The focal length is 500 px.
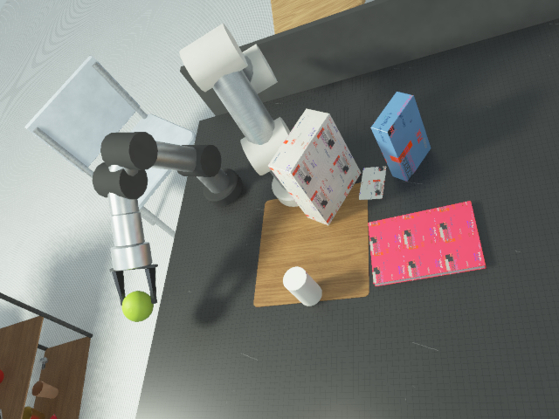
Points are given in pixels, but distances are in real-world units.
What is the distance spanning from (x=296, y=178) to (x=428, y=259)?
0.296 meters

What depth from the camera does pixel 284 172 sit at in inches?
37.88

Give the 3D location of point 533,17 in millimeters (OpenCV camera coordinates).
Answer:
(633, -481, 1239)

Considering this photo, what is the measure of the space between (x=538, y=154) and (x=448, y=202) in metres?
0.193

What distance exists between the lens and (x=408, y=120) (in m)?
0.982

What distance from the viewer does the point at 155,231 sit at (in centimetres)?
267.4

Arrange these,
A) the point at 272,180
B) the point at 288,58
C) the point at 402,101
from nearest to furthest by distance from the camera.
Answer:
the point at 402,101
the point at 272,180
the point at 288,58

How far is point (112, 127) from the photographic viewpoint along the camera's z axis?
2343 millimetres

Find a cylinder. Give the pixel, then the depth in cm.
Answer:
(302, 286), 95.4 cm

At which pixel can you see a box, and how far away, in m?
(402,135), 0.987 m

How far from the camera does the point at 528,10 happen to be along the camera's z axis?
1223 millimetres

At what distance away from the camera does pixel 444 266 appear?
0.926 metres

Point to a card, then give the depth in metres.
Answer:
(372,182), 1.110 metres

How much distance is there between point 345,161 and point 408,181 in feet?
0.467

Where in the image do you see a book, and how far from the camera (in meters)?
[425,244], 0.965 meters

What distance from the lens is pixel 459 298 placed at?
0.896 meters

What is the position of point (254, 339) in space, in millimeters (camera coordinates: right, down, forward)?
(-52, 271, 1036)

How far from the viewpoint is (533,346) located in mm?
806

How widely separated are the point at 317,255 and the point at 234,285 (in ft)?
0.678

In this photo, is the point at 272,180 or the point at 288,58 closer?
the point at 272,180

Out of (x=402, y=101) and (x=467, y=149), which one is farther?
(x=467, y=149)
